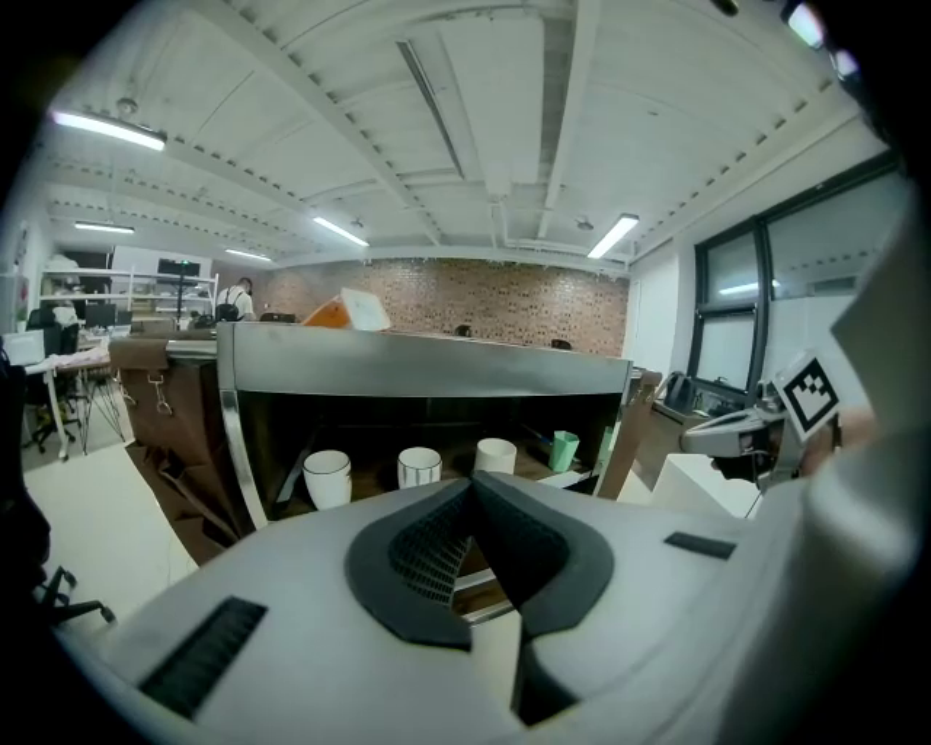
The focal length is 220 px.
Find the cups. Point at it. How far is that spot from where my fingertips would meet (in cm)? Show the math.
Where the fingertips would meet: pixel (483, 471), depth ≈ 11.0 cm
Cups: pixel (419, 464), depth ≈ 35.8 cm
Ahead = object depth − fingertip depth = 35.8 − 11.0 = 24.8 cm
Right of the fingertips ≈ -9.2 cm
Down from the fingertips ≈ 10.9 cm
Straight-line distance = √(ahead² + right² + down²) = √(24.8² + (-9.2)² + 10.9²) = 28.6 cm
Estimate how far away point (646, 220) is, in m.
2.044
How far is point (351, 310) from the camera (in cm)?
27.8
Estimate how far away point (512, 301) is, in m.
3.566
